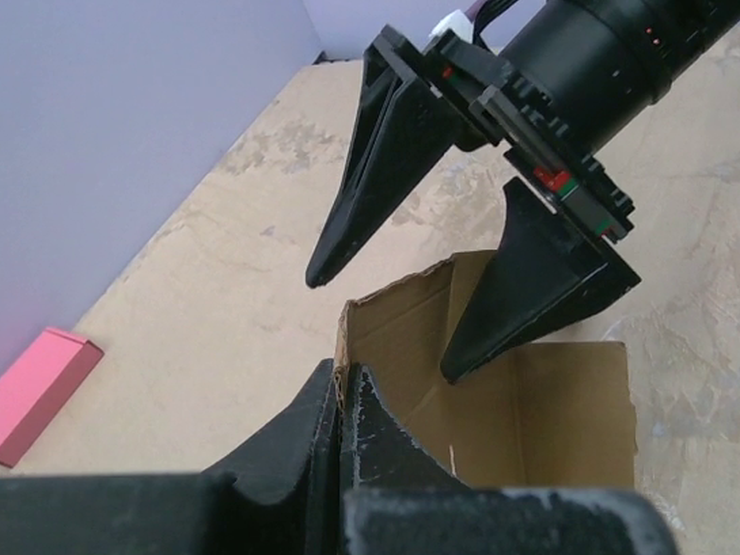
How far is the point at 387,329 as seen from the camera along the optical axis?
0.165 metres

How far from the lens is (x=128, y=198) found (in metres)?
0.626

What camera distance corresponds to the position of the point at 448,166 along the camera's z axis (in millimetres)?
535

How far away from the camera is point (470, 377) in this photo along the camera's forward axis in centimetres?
22.1

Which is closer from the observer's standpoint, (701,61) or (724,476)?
(724,476)

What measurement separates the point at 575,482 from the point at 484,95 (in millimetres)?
187

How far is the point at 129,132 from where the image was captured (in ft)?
2.024

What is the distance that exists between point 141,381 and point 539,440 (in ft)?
1.258

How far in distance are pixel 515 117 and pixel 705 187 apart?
31.5 centimetres

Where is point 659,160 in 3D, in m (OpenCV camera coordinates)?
(0.243, -0.098, 0.440)

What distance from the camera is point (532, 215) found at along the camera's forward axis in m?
0.238

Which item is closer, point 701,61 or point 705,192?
point 705,192

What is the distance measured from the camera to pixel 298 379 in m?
0.427

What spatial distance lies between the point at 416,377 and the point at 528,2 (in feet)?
2.016

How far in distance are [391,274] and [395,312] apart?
29.7 cm

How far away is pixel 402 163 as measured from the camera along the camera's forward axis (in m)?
0.175

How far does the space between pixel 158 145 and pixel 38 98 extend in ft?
0.455

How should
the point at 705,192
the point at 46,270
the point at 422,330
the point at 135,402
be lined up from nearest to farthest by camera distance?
the point at 422,330 → the point at 705,192 → the point at 135,402 → the point at 46,270

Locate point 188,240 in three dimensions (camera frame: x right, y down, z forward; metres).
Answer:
(-0.213, -0.043, 0.621)

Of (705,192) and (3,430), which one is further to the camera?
(3,430)

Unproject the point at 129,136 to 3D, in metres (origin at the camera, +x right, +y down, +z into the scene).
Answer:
(-0.279, -0.164, 0.618)

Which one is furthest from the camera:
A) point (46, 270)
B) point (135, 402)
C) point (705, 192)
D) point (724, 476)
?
point (46, 270)

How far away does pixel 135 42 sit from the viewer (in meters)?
0.607
